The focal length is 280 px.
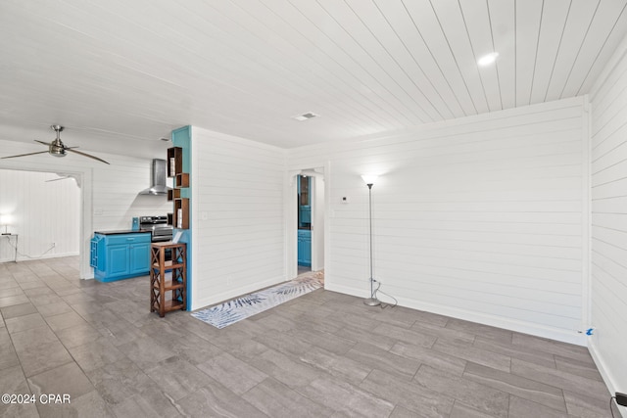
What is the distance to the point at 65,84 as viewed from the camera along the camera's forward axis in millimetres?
2643

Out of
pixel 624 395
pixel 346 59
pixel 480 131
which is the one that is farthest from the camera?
pixel 480 131

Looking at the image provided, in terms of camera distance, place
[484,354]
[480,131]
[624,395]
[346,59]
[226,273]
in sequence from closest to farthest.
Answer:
[624,395]
[346,59]
[484,354]
[480,131]
[226,273]

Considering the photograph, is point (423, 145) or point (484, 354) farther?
point (423, 145)

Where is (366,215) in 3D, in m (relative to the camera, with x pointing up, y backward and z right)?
(-0.11, -4.54, 0.87)

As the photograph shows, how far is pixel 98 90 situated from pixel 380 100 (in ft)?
9.52

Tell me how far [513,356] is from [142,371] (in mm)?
3555

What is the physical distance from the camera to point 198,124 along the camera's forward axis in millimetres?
3936

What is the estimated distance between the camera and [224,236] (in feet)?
14.6

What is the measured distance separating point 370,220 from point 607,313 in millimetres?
2715

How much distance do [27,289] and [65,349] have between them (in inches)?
129

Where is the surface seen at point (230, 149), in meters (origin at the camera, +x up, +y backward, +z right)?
(0.97, -4.54, -1.35)

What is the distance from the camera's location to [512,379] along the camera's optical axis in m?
2.43

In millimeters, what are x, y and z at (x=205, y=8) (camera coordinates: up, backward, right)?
(1179, -1637, -635)

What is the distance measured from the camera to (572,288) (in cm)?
304

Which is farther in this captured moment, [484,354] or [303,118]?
[303,118]

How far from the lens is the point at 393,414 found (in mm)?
2014

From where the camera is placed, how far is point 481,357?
278 centimetres

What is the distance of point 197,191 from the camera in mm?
4086

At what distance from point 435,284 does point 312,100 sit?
2954 mm

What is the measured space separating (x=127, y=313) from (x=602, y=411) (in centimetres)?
503

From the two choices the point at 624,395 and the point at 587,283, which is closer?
the point at 624,395

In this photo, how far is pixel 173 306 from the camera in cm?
391
